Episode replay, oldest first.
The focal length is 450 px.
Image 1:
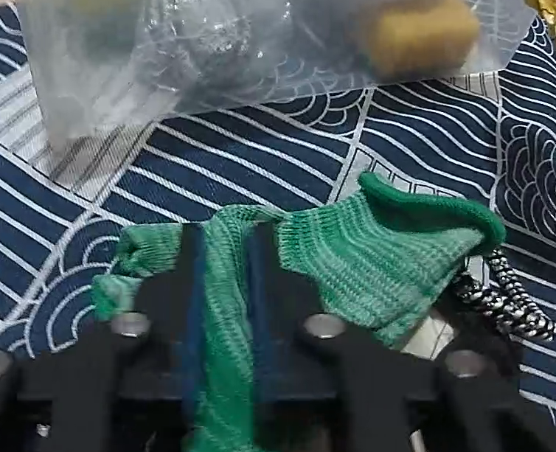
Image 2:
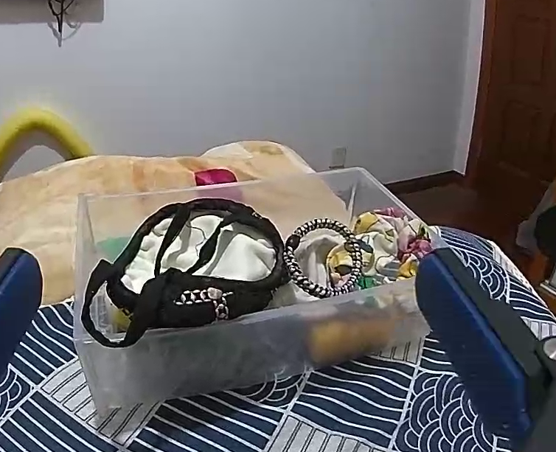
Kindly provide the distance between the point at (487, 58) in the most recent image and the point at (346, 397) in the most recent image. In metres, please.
Estimated: 2.298 meters.
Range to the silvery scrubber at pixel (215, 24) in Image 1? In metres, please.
0.136 meters or so.
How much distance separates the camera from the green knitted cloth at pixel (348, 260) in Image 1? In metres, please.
Roughly 0.128 meters from the viewpoint.
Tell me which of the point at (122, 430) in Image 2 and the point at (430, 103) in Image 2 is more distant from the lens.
The point at (430, 103) in Image 2 is farther.
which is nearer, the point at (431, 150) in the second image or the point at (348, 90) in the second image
Should be the point at (348, 90) in the second image.
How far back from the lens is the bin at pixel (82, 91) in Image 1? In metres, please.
I'd estimate 0.137 meters.
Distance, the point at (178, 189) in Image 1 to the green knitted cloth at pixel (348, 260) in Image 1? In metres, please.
Approximately 0.066 meters.
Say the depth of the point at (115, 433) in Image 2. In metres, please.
Around 0.251 meters.
